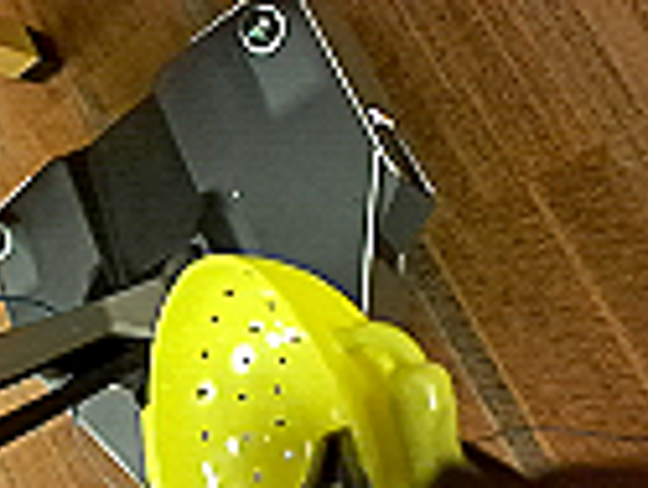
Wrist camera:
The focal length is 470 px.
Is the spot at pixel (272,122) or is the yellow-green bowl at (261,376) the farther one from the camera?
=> spot at pixel (272,122)
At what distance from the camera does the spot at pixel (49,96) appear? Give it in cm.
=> 101.8
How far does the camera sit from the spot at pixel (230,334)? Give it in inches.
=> 7.6
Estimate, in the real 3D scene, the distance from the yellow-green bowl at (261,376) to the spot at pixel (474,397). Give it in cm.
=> 69.3
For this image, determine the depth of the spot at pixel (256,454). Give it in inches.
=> 7.0
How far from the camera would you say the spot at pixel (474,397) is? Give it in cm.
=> 78.7
